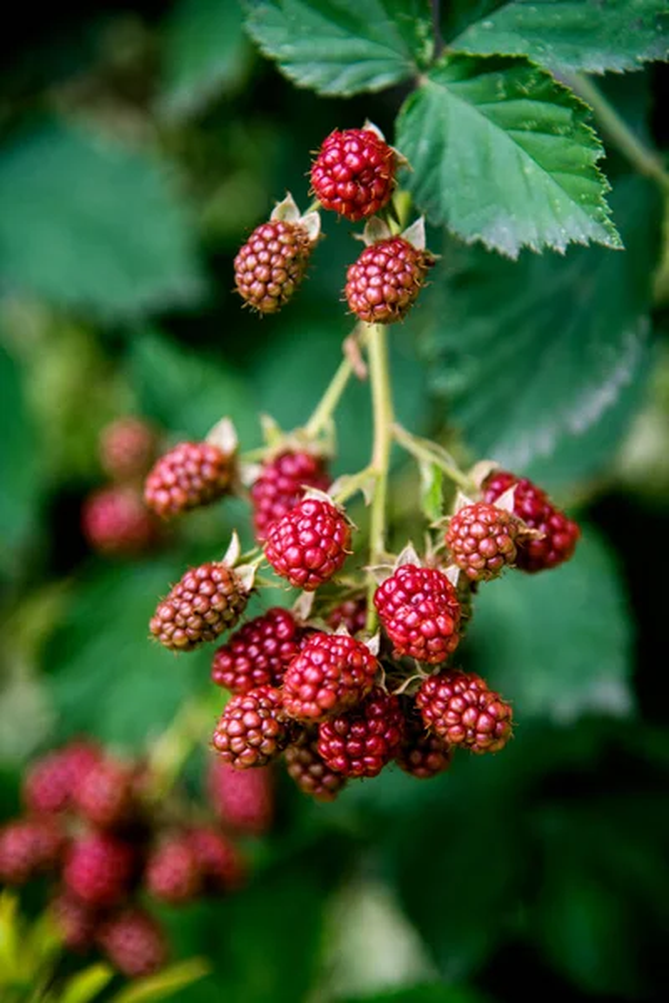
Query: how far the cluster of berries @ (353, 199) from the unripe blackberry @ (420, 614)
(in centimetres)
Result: 6.8 centimetres.
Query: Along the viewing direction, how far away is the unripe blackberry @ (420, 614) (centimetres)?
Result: 24.7 centimetres.
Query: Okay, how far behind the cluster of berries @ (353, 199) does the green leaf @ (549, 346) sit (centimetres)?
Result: 7.5 centimetres.
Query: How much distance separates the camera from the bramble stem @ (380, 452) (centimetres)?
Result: 28.3 centimetres.
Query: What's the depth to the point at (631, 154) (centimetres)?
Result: 31.4 centimetres.
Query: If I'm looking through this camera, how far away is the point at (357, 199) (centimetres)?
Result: 25.3 centimetres.
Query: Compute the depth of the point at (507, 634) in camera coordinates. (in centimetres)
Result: 40.8 centimetres.
